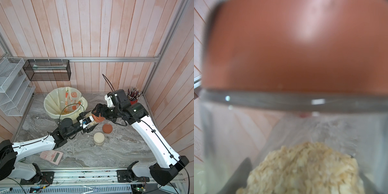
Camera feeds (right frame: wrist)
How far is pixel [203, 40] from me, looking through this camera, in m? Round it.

0.35 m.

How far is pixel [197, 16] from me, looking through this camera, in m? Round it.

0.47 m.

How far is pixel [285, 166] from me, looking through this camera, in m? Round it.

0.07 m.

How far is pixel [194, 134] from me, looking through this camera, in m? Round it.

0.43 m.

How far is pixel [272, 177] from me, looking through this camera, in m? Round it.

0.07 m.

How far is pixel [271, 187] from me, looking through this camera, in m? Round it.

0.06 m.

